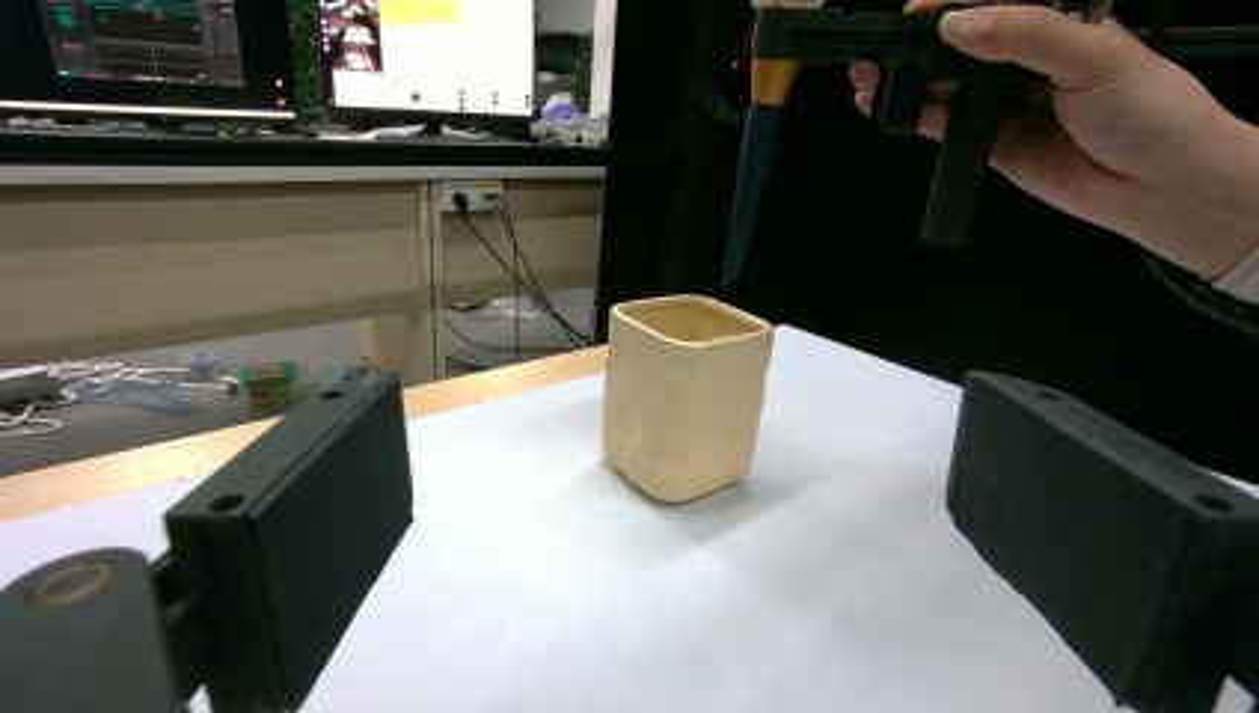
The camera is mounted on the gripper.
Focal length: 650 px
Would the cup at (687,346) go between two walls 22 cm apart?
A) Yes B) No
A)
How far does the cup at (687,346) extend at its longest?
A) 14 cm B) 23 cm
A)
